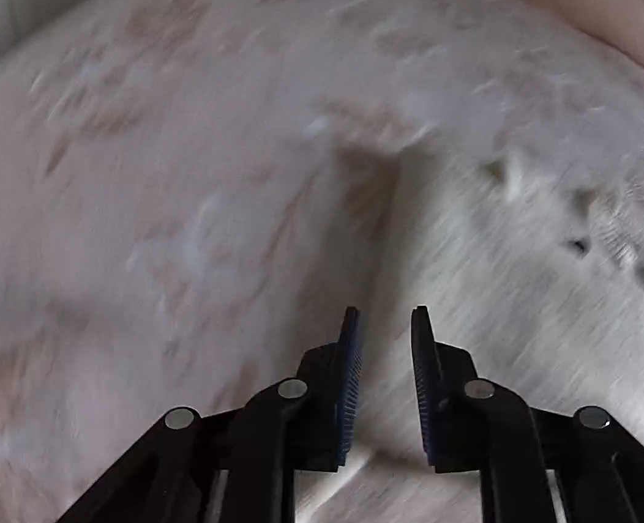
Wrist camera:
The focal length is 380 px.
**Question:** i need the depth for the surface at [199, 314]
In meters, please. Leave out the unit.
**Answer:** 0.168

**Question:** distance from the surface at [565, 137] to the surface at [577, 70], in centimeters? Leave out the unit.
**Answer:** 22.7

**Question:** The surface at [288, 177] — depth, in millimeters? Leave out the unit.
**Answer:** 215

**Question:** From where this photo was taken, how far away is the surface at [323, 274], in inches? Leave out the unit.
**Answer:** 7.5

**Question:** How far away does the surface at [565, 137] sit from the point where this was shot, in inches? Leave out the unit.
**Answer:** 11.9

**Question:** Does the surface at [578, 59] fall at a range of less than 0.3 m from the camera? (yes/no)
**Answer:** No.

